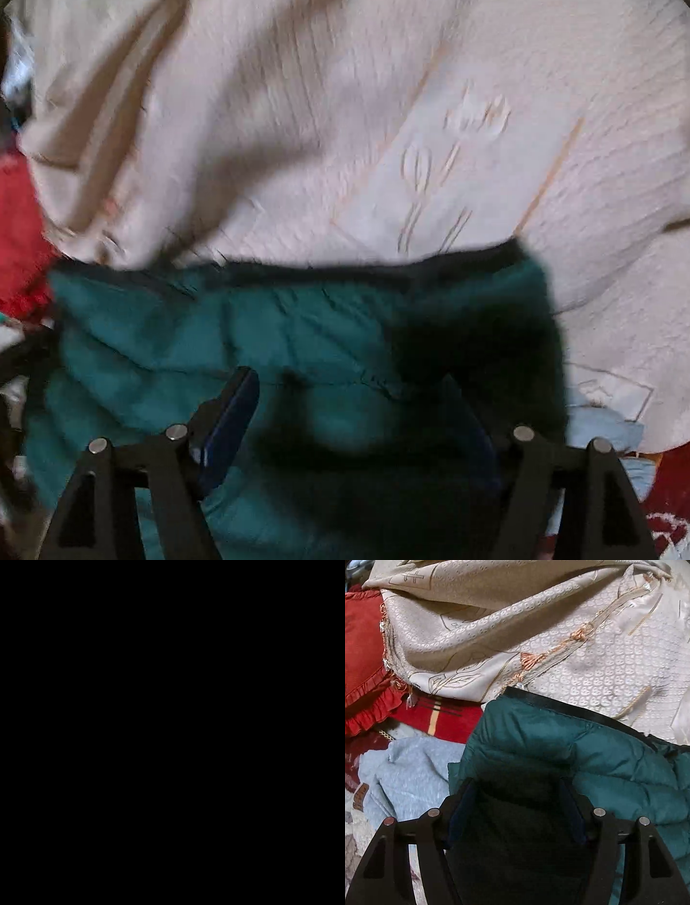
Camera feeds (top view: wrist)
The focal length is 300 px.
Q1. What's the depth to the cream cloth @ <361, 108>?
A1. I'd estimate 8.2 inches.

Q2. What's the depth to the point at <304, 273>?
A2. I'd estimate 9.2 inches.

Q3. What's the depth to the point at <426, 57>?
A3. I'd estimate 6.8 inches.

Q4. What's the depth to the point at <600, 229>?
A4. I'd estimate 5.4 inches.

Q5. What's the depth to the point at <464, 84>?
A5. I'd estimate 6.8 inches.

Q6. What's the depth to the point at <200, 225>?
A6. I'd estimate 9.7 inches.

